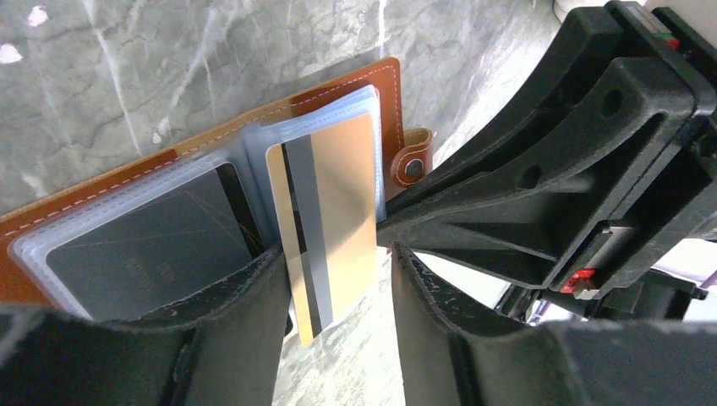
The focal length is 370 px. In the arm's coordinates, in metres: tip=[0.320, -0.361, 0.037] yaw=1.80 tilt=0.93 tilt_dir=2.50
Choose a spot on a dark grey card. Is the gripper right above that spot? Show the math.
Dark grey card: at (165, 249)
Going straight down, the gripper lands at: (334, 244)
Offset right in the image ≈ -0.061 m
Offset up in the image ≈ 0.015 m
Image right, in the arm's axes = (cos(yaw), sin(yaw)) = (cos(1.80), sin(1.80)) = (-0.227, 0.974)
Image up, in the arm's axes = (-sin(yaw), cos(yaw)) = (-0.974, -0.227)
Move = offset right * image right + offset up * image up = -0.061 * (-0.227, 0.974) + 0.015 * (-0.974, -0.227) = (-0.001, -0.063) m
New position = tip + move = (0.320, -0.361) + (-0.001, -0.063) = (0.319, -0.424) m
Length of the move = sqrt((-0.001)^2 + (-0.063)^2) = 0.063 m
Lined up (within 0.02 m)? 0.063 >= 0.02, so no
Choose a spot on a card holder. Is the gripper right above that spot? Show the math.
Card holder: at (407, 147)
Going straight down, the gripper lands at: (334, 244)
Offset right in the image ≈ 0.053 m
Offset up in the image ≈ 0.033 m
Image right, in the arm's axes = (cos(yaw), sin(yaw)) = (cos(1.80), sin(1.80)) = (-0.227, 0.974)
Image up, in the arm's axes = (-sin(yaw), cos(yaw)) = (-0.974, -0.227)
Move = offset right * image right + offset up * image up = 0.053 * (-0.227, 0.974) + 0.033 * (-0.974, -0.227) = (-0.044, 0.044) m
New position = tip + move = (0.320, -0.361) + (-0.044, 0.044) = (0.276, -0.317) m
Length of the move = sqrt((-0.044)^2 + 0.044^2) = 0.062 m
Lined up (within 0.02 m)? 0.062 >= 0.02, so no
